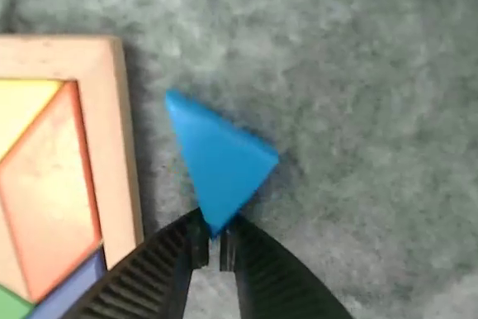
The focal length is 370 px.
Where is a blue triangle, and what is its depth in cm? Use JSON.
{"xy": [220, 164], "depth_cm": 10.4}
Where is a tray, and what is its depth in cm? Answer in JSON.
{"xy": [120, 130], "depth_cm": 10.0}
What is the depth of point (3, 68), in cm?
9.4
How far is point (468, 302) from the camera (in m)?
0.130
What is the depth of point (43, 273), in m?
0.120
